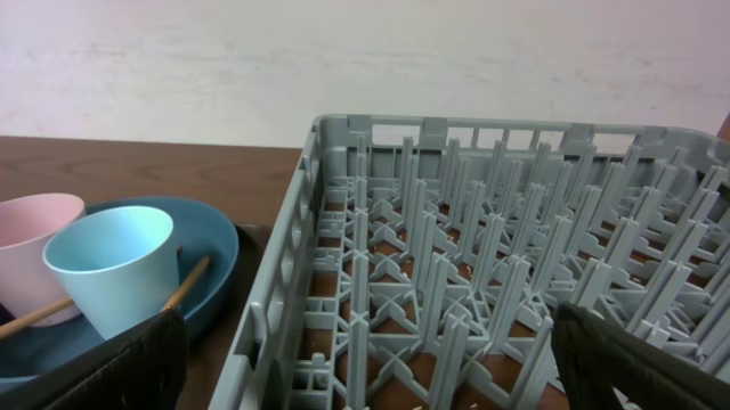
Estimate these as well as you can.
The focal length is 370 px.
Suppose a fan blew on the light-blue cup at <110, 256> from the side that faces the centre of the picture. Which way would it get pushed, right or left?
Left
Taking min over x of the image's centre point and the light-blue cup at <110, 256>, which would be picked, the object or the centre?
The object
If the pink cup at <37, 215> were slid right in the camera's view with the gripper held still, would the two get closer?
Yes
